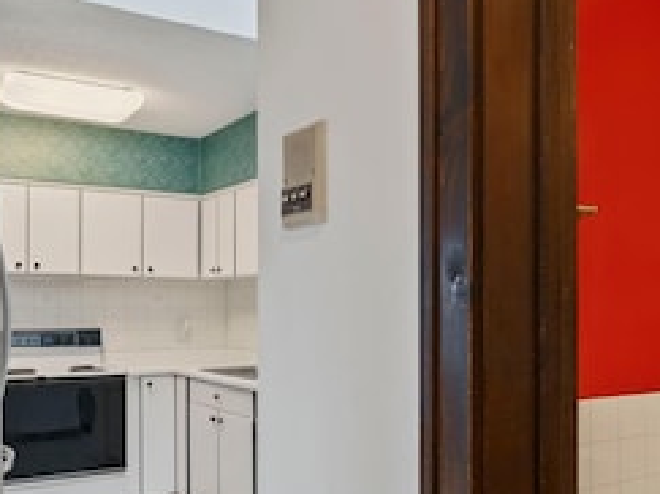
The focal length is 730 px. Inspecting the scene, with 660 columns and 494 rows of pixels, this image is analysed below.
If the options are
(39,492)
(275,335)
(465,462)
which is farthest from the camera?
(39,492)

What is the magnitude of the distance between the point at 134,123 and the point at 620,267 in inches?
149

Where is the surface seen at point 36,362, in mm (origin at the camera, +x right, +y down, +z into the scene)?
(-1842, 750, 4643)

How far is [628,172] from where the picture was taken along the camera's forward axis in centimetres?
201

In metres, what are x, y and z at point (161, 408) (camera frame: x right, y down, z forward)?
(-1.05, 1.03, 4.55)

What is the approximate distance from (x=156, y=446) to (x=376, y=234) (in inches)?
151

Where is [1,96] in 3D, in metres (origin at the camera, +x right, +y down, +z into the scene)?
(-1.75, -0.78, 4.11)

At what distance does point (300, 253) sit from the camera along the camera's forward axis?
1.29 meters

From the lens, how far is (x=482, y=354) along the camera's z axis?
2.87 ft

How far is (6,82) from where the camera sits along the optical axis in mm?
3905

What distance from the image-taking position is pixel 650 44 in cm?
210

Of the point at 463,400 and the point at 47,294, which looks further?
the point at 47,294

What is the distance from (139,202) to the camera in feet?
16.0

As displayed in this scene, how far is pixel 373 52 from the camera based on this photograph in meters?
1.12

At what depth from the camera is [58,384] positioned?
419 centimetres

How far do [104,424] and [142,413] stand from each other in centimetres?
24

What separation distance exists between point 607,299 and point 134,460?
3387mm

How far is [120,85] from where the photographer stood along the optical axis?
4144 millimetres

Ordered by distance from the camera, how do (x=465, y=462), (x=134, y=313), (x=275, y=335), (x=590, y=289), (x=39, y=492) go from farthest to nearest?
1. (x=134, y=313)
2. (x=39, y=492)
3. (x=590, y=289)
4. (x=275, y=335)
5. (x=465, y=462)

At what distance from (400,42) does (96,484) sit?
3.92m

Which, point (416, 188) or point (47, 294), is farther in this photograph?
point (47, 294)

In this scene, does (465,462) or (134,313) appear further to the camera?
(134,313)

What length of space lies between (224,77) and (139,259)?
4.70ft
